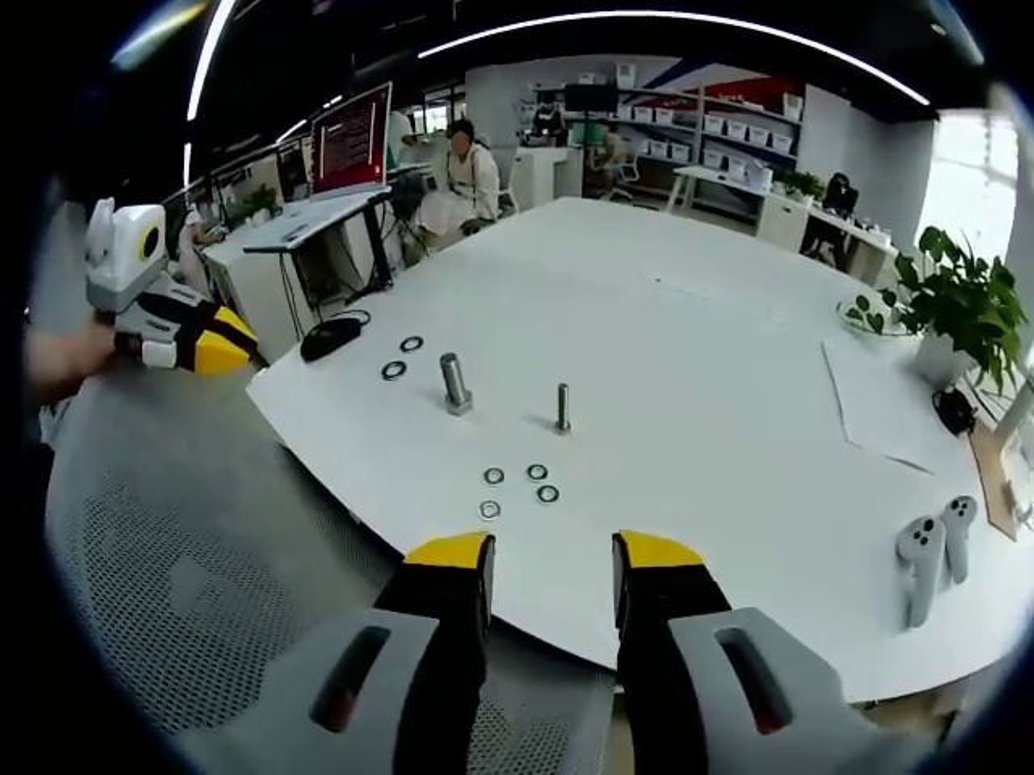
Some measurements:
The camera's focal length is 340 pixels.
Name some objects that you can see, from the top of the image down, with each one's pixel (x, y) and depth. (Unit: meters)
- computer monitor: [349, 141], 0.530 m
- white storage bin: [782, 142], 2.838 m
- white storage bin: [711, 159], 3.645 m
- black computer mouse: [325, 338], 0.448 m
- white desk: [561, 377], 0.401 m

